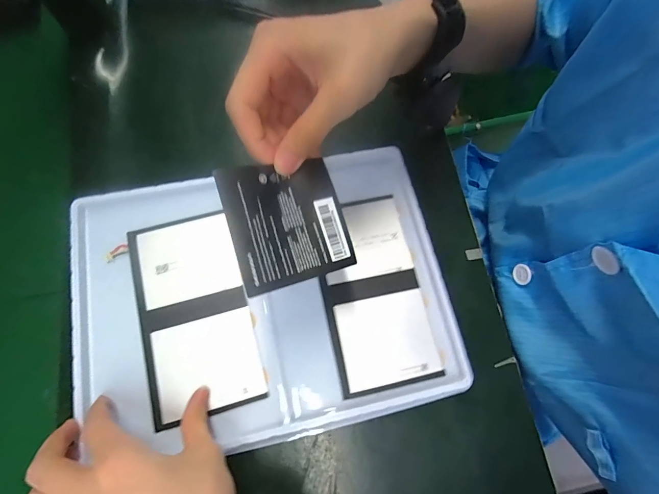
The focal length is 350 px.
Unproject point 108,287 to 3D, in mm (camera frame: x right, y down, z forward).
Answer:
(-193, 35, 303)

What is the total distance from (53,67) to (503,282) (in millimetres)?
528

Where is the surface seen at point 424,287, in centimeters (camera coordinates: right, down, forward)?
(8.7, 3.7, 31.9)

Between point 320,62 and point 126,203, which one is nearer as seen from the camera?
point 320,62

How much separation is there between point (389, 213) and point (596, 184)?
0.161 meters

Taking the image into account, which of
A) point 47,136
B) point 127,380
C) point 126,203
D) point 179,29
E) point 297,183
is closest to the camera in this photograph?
point 297,183

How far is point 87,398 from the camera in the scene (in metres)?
0.272

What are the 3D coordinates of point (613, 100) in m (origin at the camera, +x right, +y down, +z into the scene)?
(0.202, -0.104, 0.246)

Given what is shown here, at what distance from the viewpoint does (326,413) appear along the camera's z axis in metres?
0.284

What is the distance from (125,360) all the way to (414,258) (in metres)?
0.267

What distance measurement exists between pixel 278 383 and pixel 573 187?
0.280m

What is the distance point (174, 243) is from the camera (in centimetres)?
32.1

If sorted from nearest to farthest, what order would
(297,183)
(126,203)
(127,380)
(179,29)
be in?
(297,183) < (127,380) < (126,203) < (179,29)

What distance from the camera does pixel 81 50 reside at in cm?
37.4

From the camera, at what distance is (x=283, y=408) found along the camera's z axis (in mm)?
282

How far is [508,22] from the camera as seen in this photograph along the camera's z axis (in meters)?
0.301

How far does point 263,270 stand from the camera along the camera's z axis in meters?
0.211

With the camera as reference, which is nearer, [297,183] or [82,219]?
[297,183]

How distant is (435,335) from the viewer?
12.25 inches

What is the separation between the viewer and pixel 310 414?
283 millimetres

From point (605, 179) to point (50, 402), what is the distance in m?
0.458

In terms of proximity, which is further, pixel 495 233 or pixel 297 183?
pixel 495 233

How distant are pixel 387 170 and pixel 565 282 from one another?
0.600ft
